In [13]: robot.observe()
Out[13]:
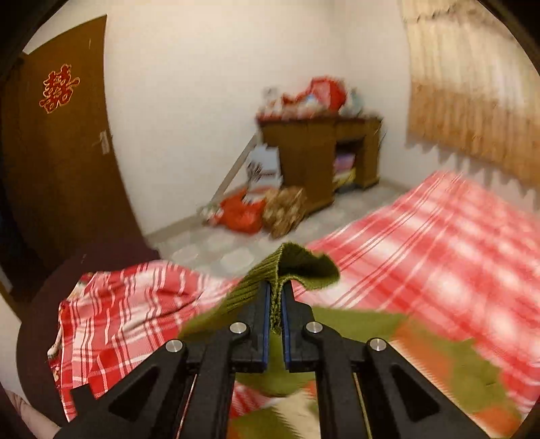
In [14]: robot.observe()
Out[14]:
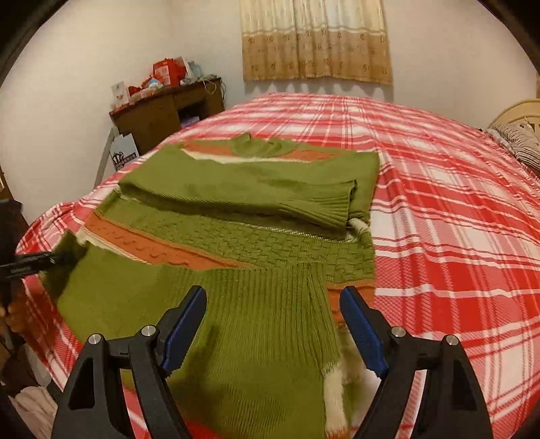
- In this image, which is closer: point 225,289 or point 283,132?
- Point 225,289
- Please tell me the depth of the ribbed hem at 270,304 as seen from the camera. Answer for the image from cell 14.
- 0.14 m
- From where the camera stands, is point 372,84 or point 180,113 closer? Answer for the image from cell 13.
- Point 180,113
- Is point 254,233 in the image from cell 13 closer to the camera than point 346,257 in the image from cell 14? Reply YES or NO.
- NO
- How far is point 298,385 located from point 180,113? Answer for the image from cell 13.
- 1.60 m
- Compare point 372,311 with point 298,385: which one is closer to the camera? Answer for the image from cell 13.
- Point 298,385
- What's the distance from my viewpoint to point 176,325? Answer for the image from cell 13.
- 0.27 m
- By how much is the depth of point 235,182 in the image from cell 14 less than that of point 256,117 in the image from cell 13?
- 1.29 m
